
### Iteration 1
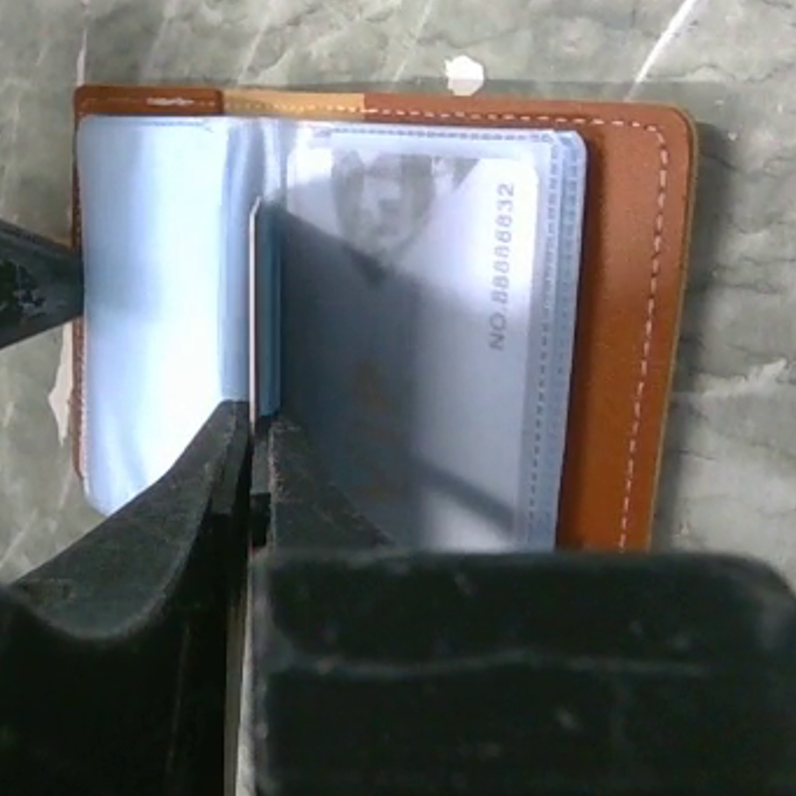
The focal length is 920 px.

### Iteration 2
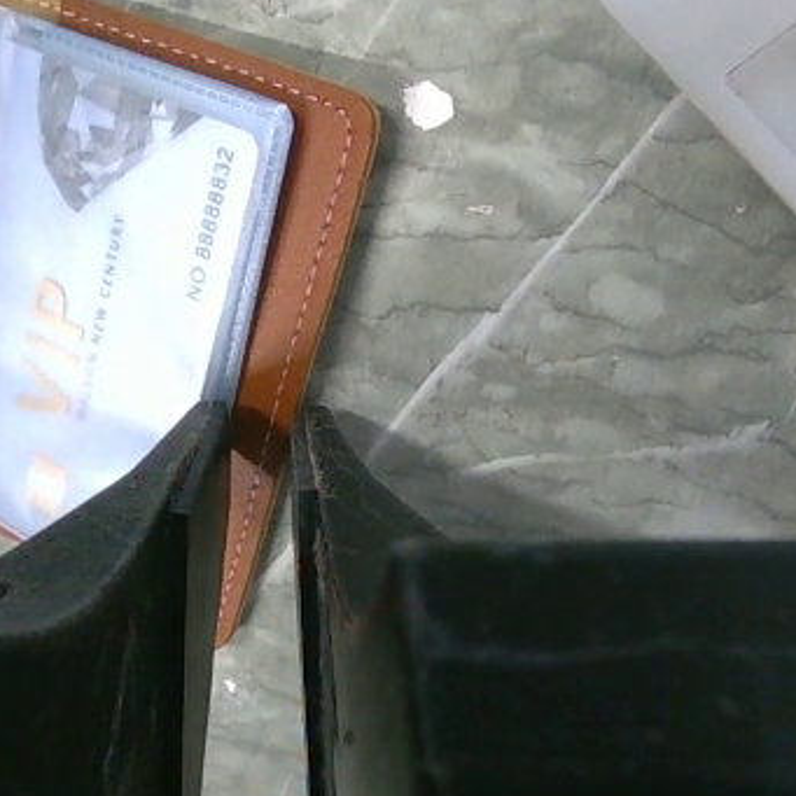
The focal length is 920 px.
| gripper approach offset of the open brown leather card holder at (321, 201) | 1.7 centimeters |
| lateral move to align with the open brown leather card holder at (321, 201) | right: 0.7 centimeters |
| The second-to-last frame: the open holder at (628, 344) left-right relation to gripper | right |
